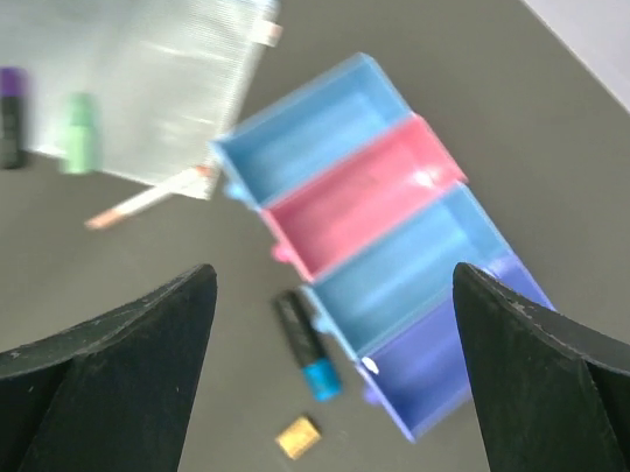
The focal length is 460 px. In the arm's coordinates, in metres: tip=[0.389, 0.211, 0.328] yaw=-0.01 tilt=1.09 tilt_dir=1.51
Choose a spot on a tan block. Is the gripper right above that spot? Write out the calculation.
Tan block: at (298, 437)
Where the gripper would land: (309, 296)
Error right in the picture ~ -0.007 m
Error up in the picture ~ -0.128 m
Picture right, in the arm's axes = (cos(yaw), sin(yaw)) = (cos(-0.01), sin(-0.01)) = (1.000, -0.010)
Picture up, in the arm's axes = (-sin(yaw), cos(yaw)) = (0.010, 1.000)
Move = error right * picture right + error up * picture up = -0.007 * (1.000, -0.010) + (-0.128) * (0.010, 1.000) = (-0.008, -0.128) m
Target = tip + move = (0.389, 0.211) + (-0.008, -0.128) = (0.381, 0.083) m
Length of the move = sqrt((-0.008)**2 + (-0.128)**2) = 0.128 m
Lined up (within 0.02 m)? 0.128 >= 0.02, so no
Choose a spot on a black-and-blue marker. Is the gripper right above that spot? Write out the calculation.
Black-and-blue marker: at (305, 343)
Where the gripper would land: (309, 296)
Error right in the picture ~ -0.002 m
Error up in the picture ~ -0.042 m
Picture right, in the arm's axes = (cos(yaw), sin(yaw)) = (cos(-0.01), sin(-0.01)) = (1.000, -0.010)
Picture up, in the arm's axes = (-sin(yaw), cos(yaw)) = (0.010, 1.000)
Move = error right * picture right + error up * picture up = -0.002 * (1.000, -0.010) + (-0.042) * (0.010, 1.000) = (-0.002, -0.042) m
Target = tip + move = (0.389, 0.211) + (-0.002, -0.042) = (0.387, 0.169) m
Length of the move = sqrt((-0.002)**2 + (-0.042)**2) = 0.042 m
Lined up (within 0.02 m)? 0.042 >= 0.02, so no
